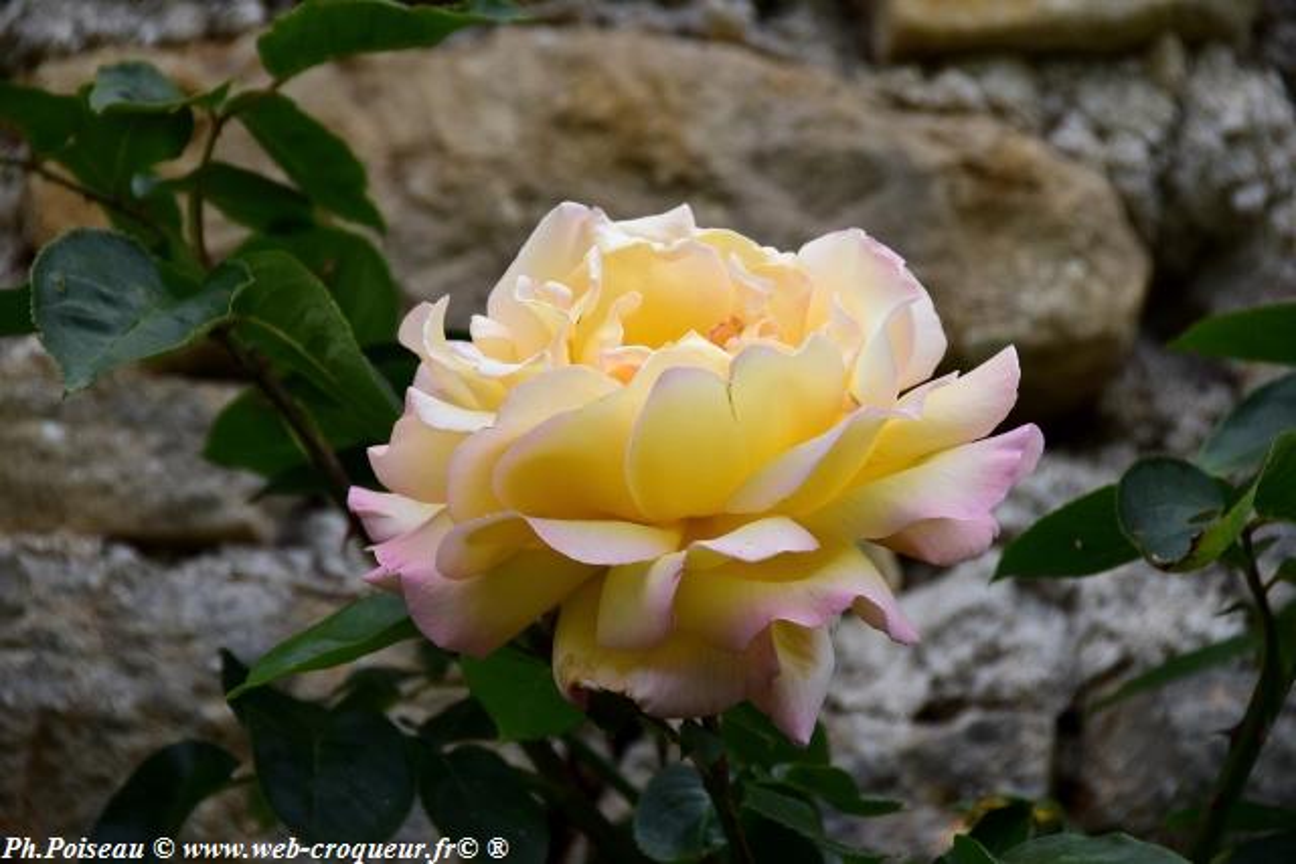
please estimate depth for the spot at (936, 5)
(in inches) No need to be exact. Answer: Close to 35 inches.
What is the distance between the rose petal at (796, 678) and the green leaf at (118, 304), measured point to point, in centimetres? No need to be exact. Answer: ~16 centimetres
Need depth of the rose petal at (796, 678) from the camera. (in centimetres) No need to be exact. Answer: Depth: 47 centimetres.
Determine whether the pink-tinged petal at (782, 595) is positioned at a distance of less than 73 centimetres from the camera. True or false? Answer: True
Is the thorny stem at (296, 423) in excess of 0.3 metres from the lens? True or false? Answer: True
